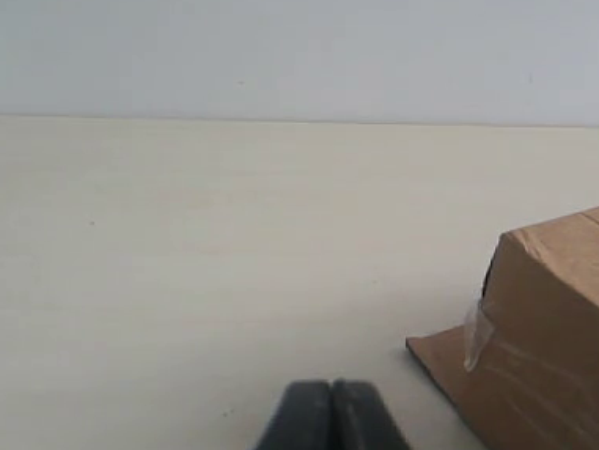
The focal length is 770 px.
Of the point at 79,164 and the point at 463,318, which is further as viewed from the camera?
the point at 79,164

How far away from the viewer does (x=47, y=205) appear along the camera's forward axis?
553mm

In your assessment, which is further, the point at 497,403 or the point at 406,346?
the point at 406,346

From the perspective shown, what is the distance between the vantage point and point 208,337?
42.9cm

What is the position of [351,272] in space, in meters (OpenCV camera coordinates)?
(0.033, 0.030, 0.488)

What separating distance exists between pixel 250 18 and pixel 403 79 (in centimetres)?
14.3

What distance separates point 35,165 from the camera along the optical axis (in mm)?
606

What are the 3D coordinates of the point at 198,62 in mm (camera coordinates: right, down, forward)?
(-85, -138, 663)

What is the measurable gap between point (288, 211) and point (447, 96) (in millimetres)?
223

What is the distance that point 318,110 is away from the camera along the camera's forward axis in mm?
693

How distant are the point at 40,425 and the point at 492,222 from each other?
329 millimetres

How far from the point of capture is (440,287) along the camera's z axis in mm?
477

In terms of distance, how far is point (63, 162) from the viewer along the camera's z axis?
61.0 cm

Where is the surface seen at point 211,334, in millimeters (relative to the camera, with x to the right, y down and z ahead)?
(-49, 61, 431)

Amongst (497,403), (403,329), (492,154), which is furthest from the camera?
(492,154)

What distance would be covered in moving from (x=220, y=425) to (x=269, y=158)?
0.298 m

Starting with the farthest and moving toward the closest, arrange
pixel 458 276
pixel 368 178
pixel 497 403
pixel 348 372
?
pixel 368 178 → pixel 458 276 → pixel 348 372 → pixel 497 403

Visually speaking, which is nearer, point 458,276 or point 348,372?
point 348,372

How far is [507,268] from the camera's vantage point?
326 millimetres

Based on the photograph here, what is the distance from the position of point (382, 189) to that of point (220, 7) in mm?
202

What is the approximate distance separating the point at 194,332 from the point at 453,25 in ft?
1.207

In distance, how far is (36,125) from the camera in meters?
0.670

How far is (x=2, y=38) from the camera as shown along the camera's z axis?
64.6 cm
